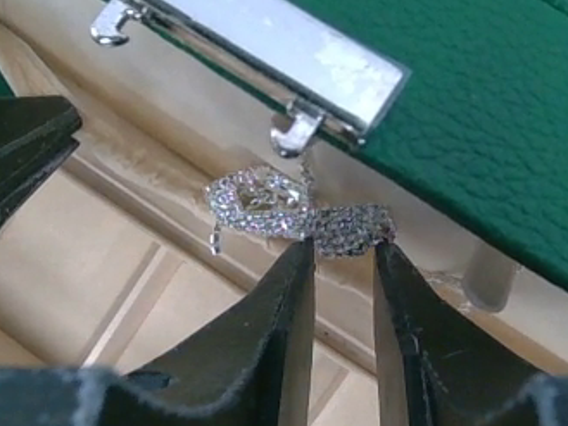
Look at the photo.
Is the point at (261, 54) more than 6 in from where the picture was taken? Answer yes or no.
no

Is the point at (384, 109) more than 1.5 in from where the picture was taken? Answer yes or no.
yes

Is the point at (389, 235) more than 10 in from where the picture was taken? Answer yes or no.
no

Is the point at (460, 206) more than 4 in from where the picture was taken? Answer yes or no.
no

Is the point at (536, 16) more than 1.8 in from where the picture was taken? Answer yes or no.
yes

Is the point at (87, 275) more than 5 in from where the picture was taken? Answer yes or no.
yes

